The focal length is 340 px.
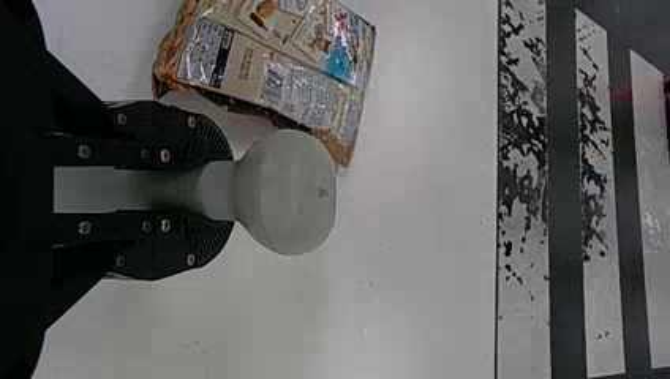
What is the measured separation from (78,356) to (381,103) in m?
0.372

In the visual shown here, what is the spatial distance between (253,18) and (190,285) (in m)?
0.238

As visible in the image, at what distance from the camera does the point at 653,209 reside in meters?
2.433

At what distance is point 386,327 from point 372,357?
0.035 meters

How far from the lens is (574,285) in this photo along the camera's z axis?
1.861 meters

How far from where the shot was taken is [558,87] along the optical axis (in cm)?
202.6

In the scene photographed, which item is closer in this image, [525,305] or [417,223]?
[417,223]

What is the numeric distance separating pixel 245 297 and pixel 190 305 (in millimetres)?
47

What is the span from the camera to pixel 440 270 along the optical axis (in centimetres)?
42.9

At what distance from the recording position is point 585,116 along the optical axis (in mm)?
2135

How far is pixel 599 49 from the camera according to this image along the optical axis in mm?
2333

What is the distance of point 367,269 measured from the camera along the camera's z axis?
1.246 ft

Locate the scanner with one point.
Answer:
(288,195)

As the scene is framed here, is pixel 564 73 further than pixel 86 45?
Yes

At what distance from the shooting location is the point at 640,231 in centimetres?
230.6

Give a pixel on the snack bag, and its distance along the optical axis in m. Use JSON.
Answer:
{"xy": [275, 70], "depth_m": 0.304}

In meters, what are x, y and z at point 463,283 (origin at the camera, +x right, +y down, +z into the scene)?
(0.161, 0.125, 0.446)

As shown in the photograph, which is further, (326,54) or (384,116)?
(384,116)

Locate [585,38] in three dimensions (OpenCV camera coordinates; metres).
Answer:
(1.624, -0.992, 2.253)
